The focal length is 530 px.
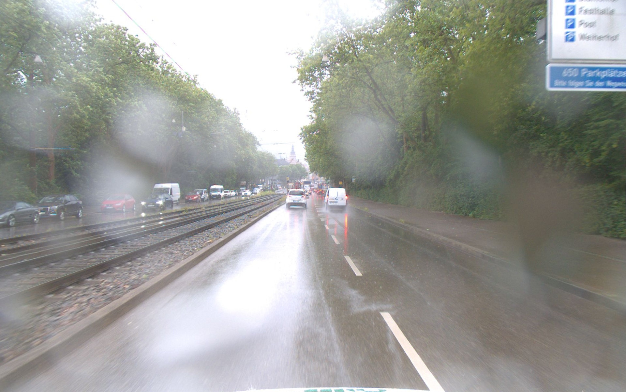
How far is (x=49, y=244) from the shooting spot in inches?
536

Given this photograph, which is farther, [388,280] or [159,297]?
[388,280]

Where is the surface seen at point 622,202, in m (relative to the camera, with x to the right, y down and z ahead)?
(8.18, 0.24, 14.13)

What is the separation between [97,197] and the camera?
51.5m

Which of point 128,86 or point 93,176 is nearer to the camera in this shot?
point 128,86

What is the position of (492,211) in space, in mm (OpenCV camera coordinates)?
(7922, 830, 23962)

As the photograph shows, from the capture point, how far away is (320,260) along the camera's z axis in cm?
1144

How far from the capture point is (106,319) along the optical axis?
5.89 metres

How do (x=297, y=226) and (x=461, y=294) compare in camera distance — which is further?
(x=297, y=226)

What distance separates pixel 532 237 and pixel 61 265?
11553 mm

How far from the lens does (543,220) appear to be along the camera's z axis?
19.2m

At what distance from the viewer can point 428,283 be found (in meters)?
8.83

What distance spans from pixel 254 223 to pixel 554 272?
15955 mm

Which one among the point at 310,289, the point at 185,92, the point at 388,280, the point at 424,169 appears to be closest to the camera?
the point at 310,289

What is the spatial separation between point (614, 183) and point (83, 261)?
1331 centimetres

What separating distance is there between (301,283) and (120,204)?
36798 mm

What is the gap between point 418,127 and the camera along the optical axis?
45.6 m

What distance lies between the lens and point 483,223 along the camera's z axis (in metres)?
20.6

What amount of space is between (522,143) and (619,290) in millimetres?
16592

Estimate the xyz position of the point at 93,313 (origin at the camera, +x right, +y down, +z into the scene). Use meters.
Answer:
(-2.55, 1.30, 5.97)

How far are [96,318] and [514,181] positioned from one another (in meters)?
20.3

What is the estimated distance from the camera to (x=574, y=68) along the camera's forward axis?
34.9ft

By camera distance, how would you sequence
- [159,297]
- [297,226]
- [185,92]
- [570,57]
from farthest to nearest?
[185,92] → [297,226] → [570,57] → [159,297]
